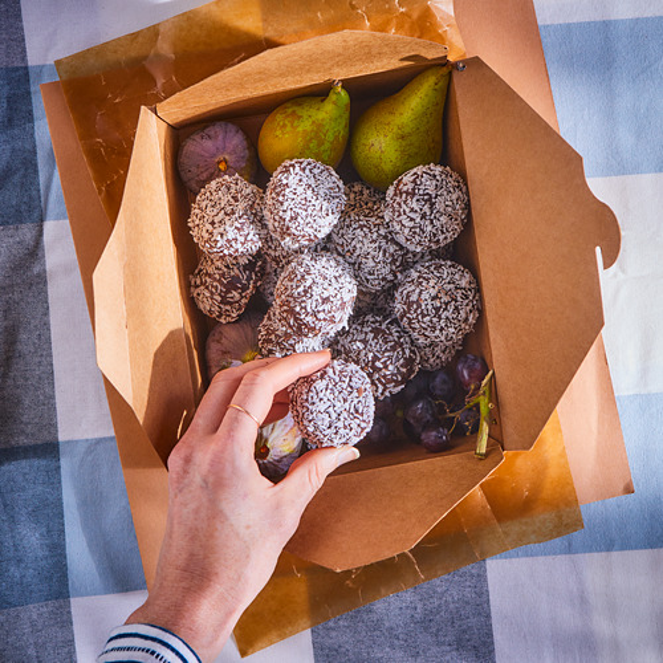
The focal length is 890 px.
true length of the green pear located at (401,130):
8.5cm
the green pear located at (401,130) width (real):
5.2cm
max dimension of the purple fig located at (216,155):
4.8cm
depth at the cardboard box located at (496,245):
50.8cm
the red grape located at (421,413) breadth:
2.0cm
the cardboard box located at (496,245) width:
29.1cm
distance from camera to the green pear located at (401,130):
52.8cm
